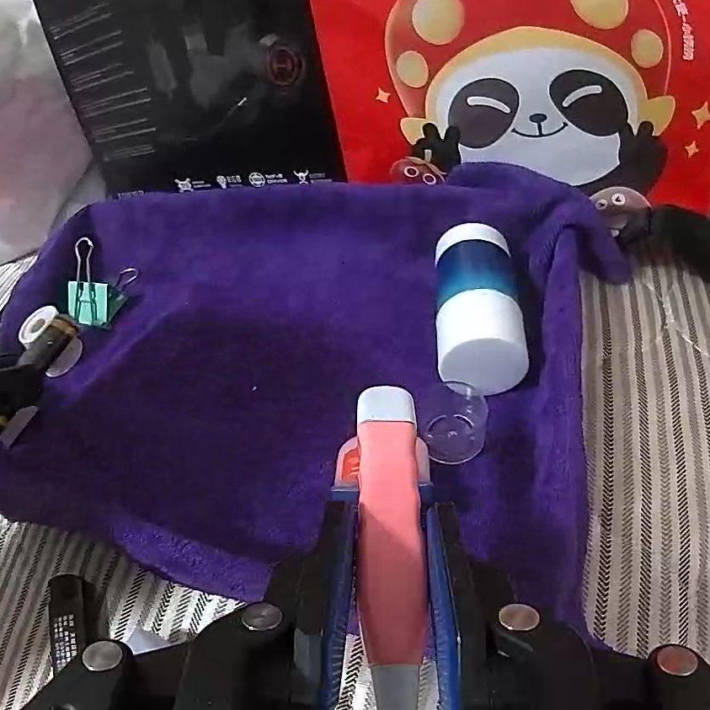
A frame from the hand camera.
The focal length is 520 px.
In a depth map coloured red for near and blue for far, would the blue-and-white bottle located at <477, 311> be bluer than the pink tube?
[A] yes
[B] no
[A]
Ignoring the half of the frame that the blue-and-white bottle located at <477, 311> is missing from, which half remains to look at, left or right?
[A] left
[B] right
[B]
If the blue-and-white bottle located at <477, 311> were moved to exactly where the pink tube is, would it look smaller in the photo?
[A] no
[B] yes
[A]
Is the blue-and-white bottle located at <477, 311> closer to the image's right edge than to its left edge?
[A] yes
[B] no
[A]
